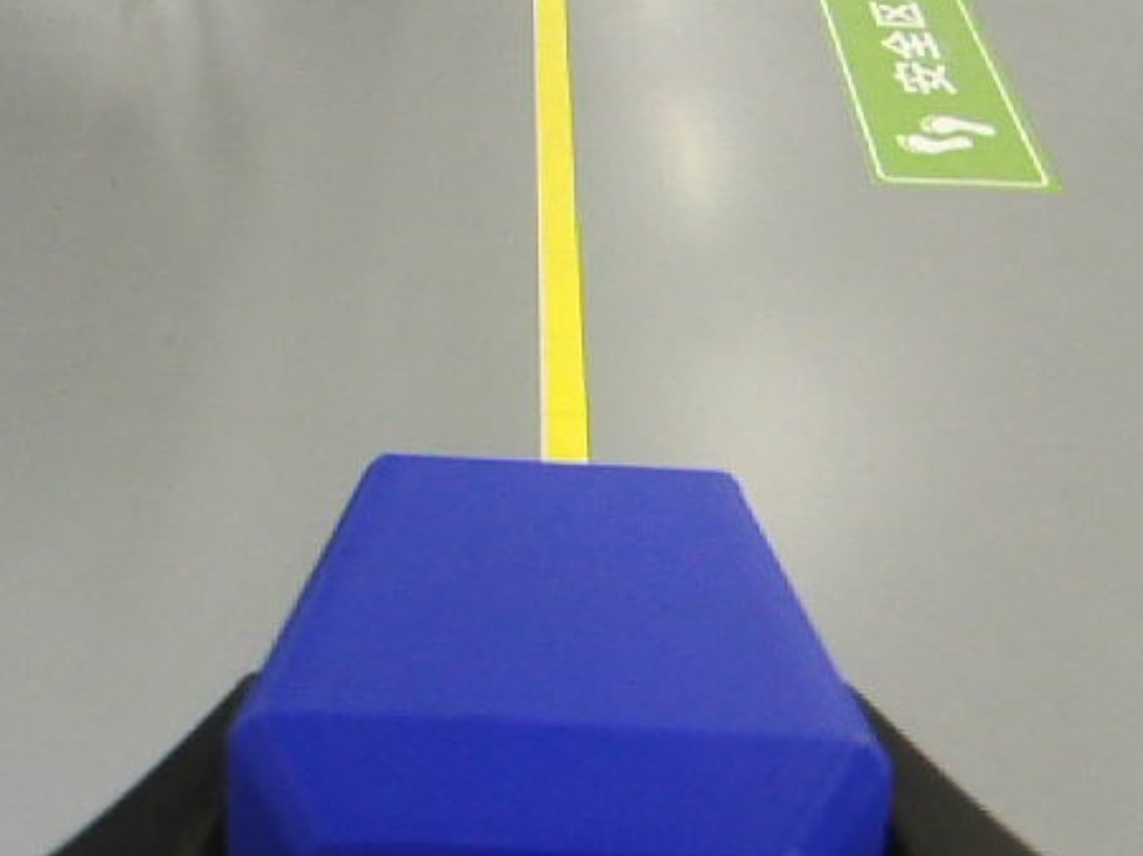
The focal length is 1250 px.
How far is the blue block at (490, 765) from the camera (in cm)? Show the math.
Actual size ≈ 5.1 cm
Edge pixels: (233, 741), (887, 803)
Size in the image = √((887 - 233)² + (803 - 741)²) = 657 px
Depth = focal length · actual size / size in the image = 1250 · 5.1 / 657 = 9.7 cm
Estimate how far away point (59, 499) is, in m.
1.386
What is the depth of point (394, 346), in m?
1.597
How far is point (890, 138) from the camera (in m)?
2.016
